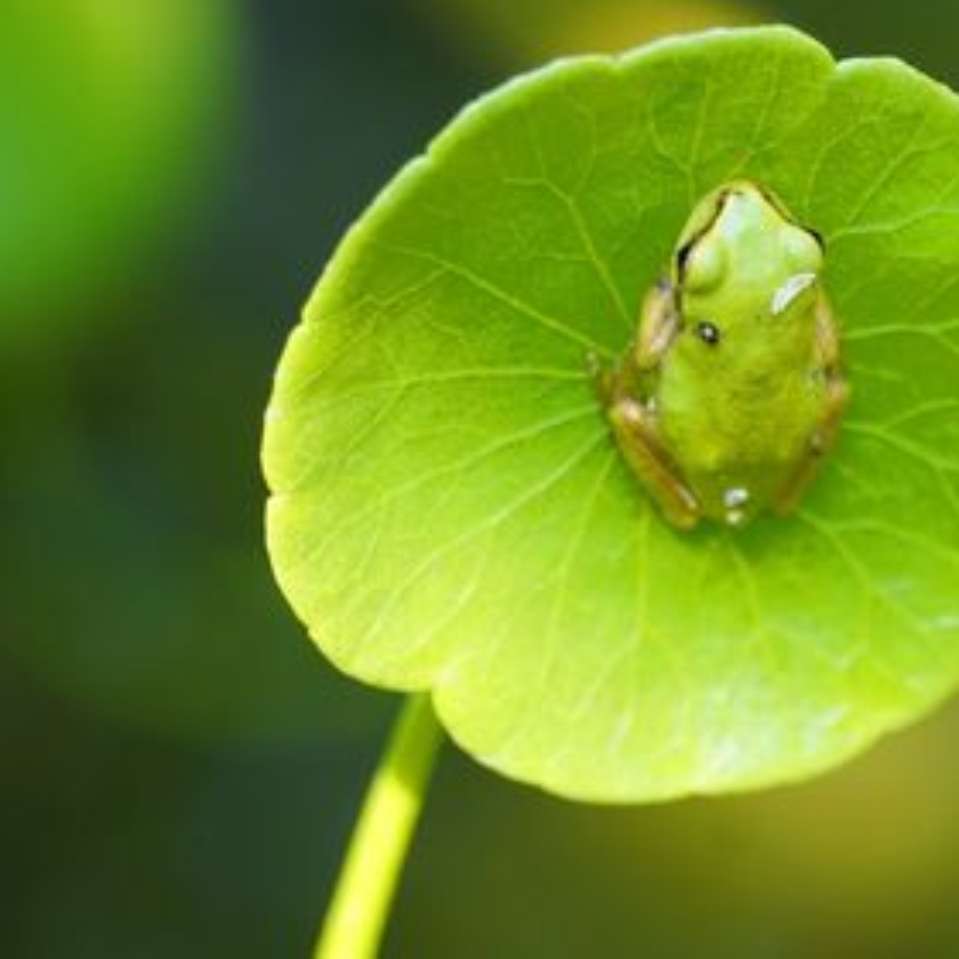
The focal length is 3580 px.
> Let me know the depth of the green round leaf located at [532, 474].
7.5 in
